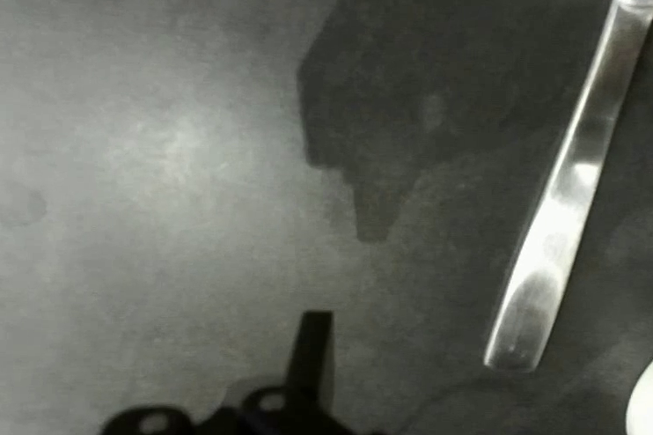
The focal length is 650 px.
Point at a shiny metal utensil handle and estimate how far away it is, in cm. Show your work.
Location: (547, 252)
Opposite edges: (559, 150), (602, 165)
Size in pixels = √((602 − 559)² + (165 − 150)²) = 46 px
Real size ≈ 1.3 cm
Distance from the camera = focal length × real size ÷ size in pixels = 650 × 1.3 ÷ 46 = 18.4 cm
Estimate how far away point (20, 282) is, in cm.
19.4
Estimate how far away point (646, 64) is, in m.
0.165
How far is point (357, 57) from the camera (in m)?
0.163
